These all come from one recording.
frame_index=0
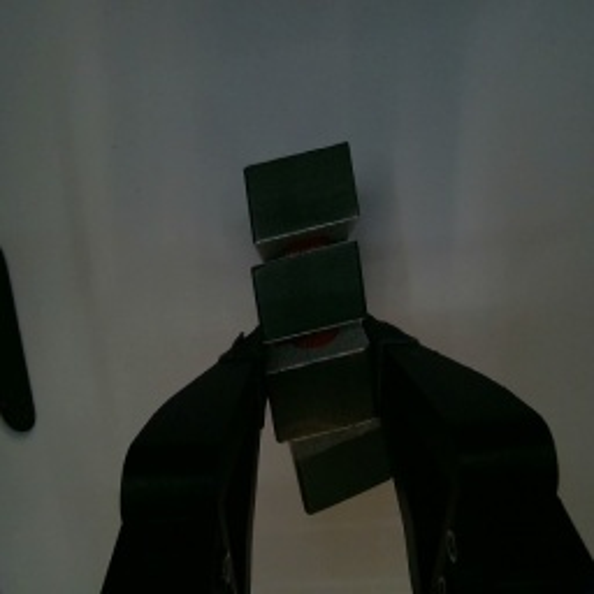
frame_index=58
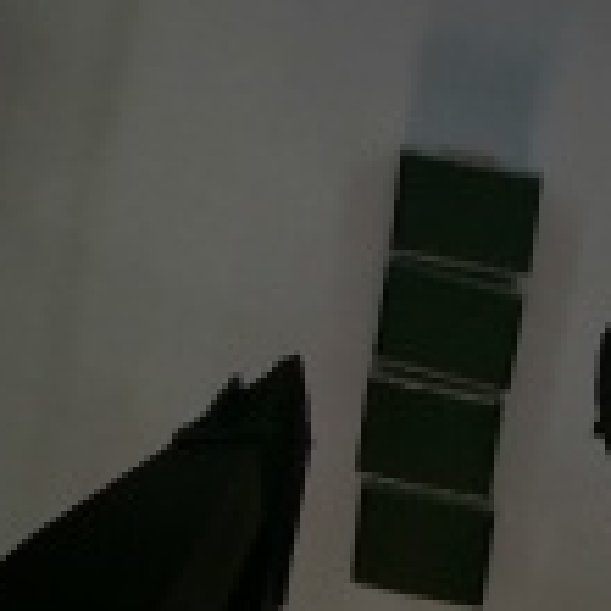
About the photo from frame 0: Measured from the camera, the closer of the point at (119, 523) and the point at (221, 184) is the point at (221, 184).
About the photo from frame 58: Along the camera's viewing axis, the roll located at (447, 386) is 26 cm out.
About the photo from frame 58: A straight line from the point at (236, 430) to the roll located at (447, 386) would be 15 cm long.
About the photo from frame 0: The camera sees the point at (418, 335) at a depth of 18 cm.
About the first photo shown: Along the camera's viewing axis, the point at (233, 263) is 18 cm out.
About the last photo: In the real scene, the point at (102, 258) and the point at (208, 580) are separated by 19 cm, point to point.
